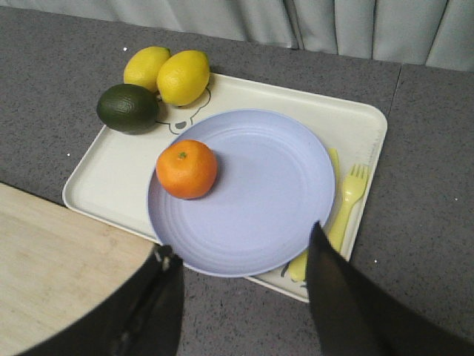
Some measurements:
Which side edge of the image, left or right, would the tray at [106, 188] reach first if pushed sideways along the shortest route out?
Left.
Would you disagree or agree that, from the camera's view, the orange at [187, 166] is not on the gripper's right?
Agree.
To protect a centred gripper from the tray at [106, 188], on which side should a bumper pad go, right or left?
Left.
